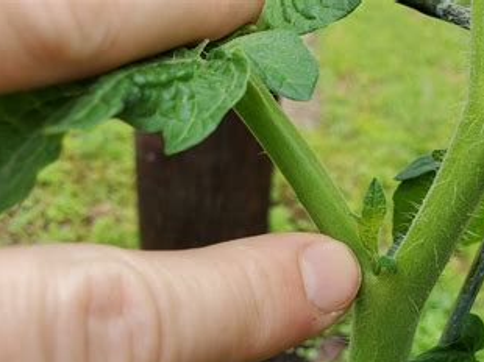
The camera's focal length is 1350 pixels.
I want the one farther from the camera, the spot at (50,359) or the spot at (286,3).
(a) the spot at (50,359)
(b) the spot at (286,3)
b
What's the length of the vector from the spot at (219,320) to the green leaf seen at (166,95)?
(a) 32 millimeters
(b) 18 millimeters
a
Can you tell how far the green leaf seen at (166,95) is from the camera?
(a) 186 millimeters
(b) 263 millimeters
a
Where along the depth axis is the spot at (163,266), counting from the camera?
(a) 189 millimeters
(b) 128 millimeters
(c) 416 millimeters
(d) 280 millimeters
a
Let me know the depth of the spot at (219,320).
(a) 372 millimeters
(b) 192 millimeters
b
